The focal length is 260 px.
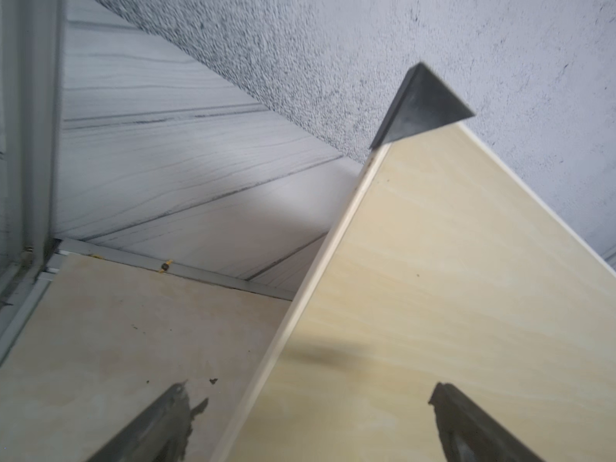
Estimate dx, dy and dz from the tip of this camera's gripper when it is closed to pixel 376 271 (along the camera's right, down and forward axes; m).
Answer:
(0.031, -0.038, 0.022)

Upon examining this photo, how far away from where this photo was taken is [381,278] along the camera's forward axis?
0.382ft

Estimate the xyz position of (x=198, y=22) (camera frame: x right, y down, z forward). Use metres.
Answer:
(-0.103, -0.183, 0.251)

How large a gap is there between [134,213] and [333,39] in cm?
31.3

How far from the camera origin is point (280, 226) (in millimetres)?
414

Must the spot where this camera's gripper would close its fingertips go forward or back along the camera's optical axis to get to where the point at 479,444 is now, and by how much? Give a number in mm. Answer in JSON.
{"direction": "back", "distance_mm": 28}

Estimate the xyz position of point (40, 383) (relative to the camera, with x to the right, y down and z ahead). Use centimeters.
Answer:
(-23.3, 12.4, 21.5)

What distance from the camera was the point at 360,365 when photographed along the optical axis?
0.121 m

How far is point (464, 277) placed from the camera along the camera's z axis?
0.132 meters

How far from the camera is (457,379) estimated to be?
0.476 feet

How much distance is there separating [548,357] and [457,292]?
100mm

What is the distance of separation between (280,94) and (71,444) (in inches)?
14.37

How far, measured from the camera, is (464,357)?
0.473ft

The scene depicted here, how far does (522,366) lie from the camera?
0.161 meters

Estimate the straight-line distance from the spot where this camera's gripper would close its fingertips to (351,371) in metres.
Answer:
0.035

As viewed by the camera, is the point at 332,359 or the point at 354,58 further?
the point at 354,58

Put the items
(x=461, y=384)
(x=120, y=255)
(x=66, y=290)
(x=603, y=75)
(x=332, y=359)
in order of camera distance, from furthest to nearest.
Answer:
(x=603, y=75), (x=120, y=255), (x=66, y=290), (x=461, y=384), (x=332, y=359)

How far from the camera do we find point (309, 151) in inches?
14.02

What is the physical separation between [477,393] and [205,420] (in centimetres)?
25.7

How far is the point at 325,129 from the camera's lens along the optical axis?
34.4 centimetres

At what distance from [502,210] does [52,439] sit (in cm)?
34.9

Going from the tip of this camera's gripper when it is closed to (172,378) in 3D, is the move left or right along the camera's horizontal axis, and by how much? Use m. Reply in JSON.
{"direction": "left", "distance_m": 0.147}

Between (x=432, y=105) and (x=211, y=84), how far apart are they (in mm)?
257

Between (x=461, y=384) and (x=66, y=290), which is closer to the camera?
(x=461, y=384)

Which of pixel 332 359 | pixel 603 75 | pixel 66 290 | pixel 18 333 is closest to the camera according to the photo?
pixel 332 359

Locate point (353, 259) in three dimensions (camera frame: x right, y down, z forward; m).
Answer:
(0.019, 0.012, 0.109)
